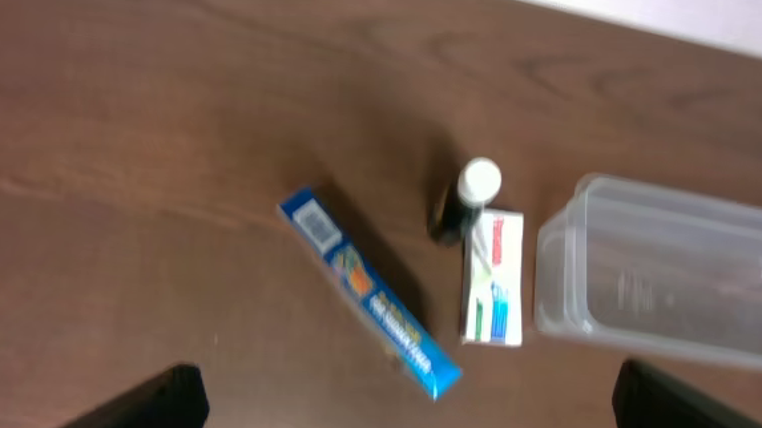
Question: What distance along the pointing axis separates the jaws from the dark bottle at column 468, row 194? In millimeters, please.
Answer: around 231 mm

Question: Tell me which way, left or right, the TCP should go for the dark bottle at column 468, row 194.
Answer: right

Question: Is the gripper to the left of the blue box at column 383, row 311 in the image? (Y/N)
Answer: N

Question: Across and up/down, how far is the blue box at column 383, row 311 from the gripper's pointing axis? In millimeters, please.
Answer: left 10 mm and down 104 mm

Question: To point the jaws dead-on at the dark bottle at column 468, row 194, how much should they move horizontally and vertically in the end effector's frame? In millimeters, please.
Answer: right 52 mm and down 46 mm

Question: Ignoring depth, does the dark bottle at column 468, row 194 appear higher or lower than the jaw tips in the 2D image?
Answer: higher

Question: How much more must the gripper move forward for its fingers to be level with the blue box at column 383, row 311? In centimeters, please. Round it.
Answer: around 17 cm

